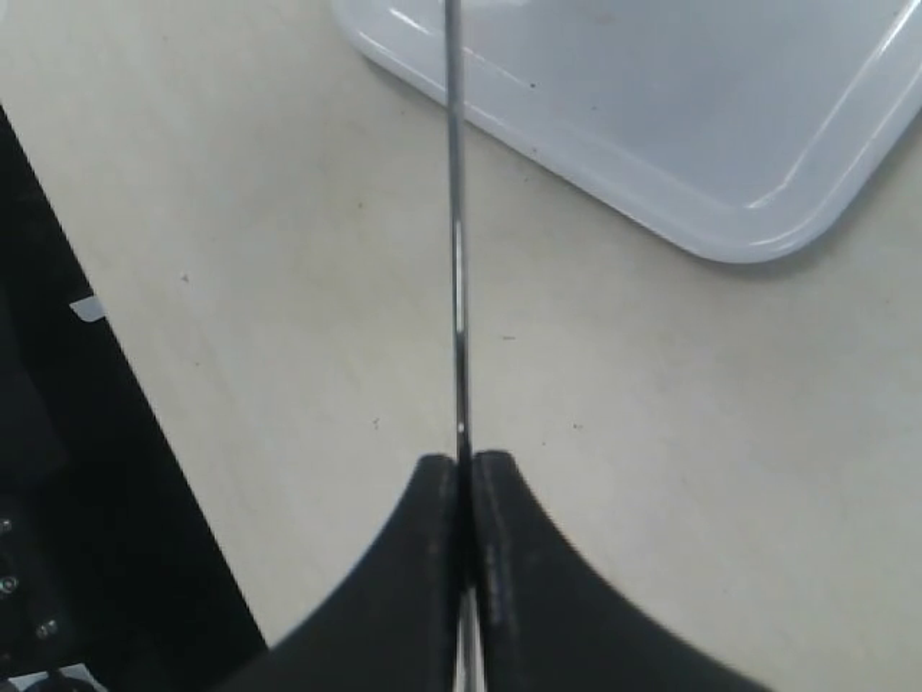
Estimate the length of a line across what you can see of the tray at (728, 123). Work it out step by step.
Physical span ≈ 12.7 cm
Opposite edges: (486, 131), (902, 131)
Span in pixels = 902 − 486 = 416 px
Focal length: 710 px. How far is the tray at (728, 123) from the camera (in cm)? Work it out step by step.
Distance from the camera = focal length × physical span / span in pixels = 710 × 12.7 / 416 = 21.7 cm
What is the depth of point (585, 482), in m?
0.254
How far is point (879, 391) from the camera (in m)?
0.218
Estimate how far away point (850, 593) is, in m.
0.224
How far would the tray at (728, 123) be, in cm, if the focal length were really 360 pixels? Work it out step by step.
Distance from the camera = focal length × physical span / span in pixels = 360 × 12.7 / 416 = 11.0 cm
